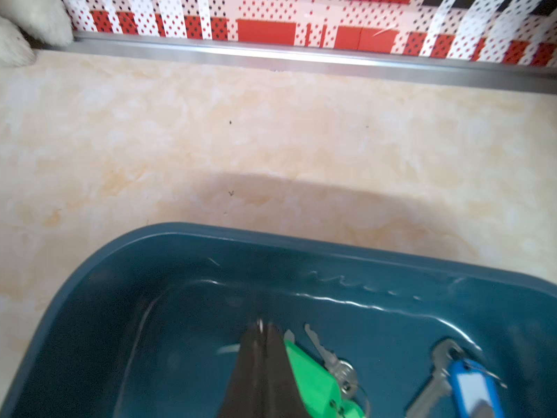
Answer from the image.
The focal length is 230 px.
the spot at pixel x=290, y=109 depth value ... 8.8 inches
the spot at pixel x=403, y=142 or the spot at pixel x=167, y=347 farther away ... The spot at pixel x=403, y=142
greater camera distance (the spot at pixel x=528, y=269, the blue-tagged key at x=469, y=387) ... The spot at pixel x=528, y=269
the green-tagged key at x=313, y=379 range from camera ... 5.5 inches
